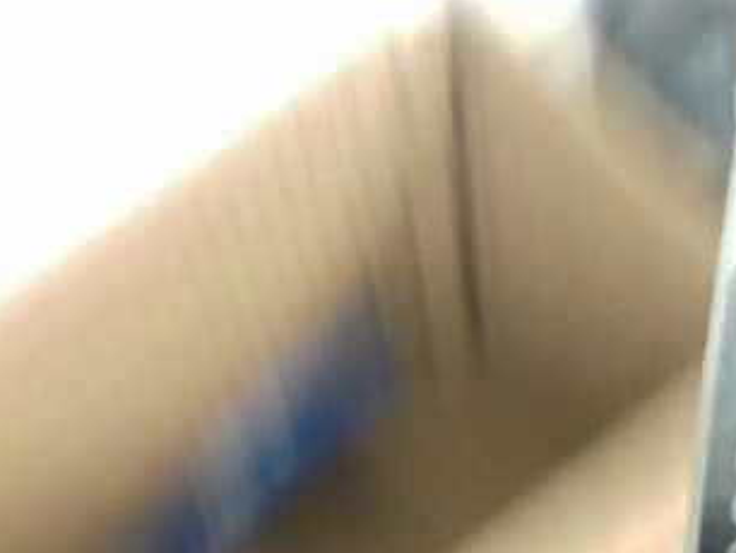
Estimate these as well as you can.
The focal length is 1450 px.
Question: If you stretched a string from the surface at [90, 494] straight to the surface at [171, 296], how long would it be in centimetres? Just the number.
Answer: 6.2

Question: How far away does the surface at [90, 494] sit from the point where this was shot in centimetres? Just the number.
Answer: 35.8

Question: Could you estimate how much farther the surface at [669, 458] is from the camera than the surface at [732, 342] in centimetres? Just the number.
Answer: 18.5

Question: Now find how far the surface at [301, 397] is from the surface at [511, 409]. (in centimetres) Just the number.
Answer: 5.9

